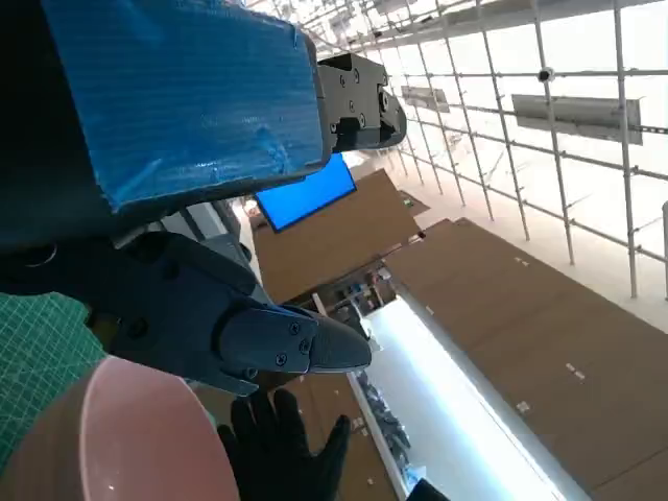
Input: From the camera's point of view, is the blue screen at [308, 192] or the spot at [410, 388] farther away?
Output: The spot at [410, 388] is more distant.
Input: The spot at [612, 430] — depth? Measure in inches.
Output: I'd estimate 70.3 in.
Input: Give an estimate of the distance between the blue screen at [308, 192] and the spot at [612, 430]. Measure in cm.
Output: About 168.3 cm apart.
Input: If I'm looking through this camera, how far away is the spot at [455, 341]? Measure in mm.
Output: Close to 2611 mm.
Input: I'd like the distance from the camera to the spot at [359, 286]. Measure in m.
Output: Estimated at 4.237 m.
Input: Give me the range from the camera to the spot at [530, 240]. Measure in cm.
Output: Approximately 356.4 cm.
